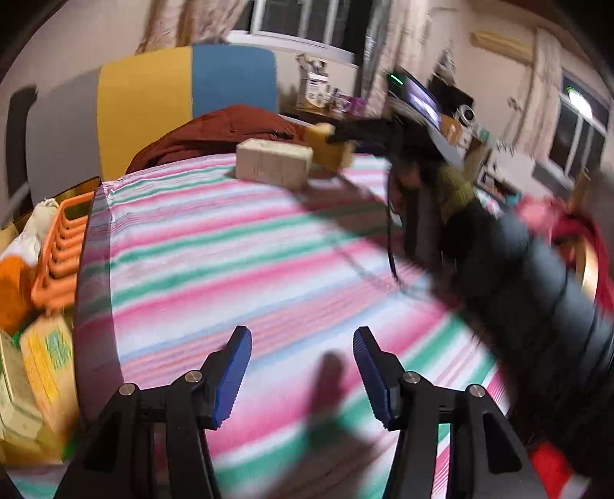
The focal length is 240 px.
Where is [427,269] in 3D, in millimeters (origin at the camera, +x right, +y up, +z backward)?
(122, -2, -207)

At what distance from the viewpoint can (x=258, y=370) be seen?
0.12 metres

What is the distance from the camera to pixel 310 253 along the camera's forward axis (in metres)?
0.20

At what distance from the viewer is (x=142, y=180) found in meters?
0.27

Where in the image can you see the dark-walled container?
(86, 238)

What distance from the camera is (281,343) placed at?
0.13 m

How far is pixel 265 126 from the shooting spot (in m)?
0.40

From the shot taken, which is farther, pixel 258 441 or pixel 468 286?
pixel 468 286

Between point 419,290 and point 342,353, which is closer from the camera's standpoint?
point 342,353

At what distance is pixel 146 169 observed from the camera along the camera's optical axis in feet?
1.02

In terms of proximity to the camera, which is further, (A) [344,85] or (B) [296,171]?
(A) [344,85]

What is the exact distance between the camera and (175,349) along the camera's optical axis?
118mm

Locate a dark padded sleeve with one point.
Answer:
(517,276)

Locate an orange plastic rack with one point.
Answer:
(61, 246)

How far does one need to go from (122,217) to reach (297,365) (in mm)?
242

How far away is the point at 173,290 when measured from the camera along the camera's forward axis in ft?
0.49

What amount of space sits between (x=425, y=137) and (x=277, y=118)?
379 mm

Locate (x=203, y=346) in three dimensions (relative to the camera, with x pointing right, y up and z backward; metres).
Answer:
(-0.057, -0.046, -0.123)

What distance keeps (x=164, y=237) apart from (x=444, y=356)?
0.25 metres

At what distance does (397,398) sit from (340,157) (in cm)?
31.0
